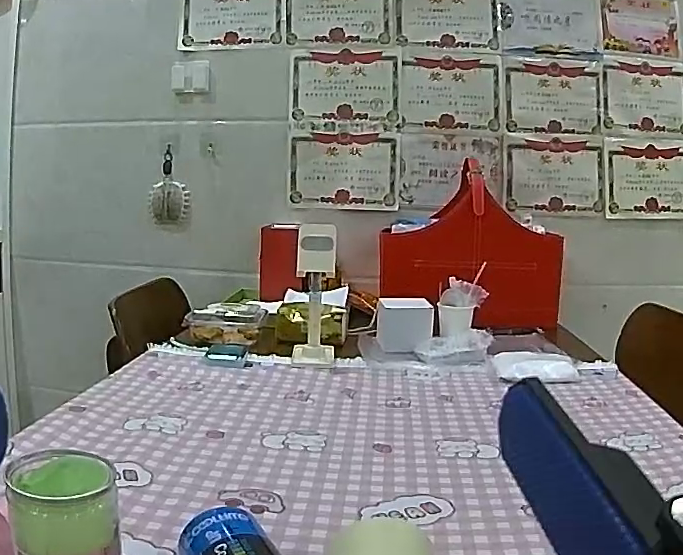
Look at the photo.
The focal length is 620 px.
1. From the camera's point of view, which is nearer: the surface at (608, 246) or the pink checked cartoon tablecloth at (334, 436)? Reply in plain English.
Should be the pink checked cartoon tablecloth at (334, 436).
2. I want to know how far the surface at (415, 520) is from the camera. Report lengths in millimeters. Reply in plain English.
Roughly 550 mm.
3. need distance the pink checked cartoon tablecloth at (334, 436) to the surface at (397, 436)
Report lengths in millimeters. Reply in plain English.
Roughly 78 mm in a straight line.
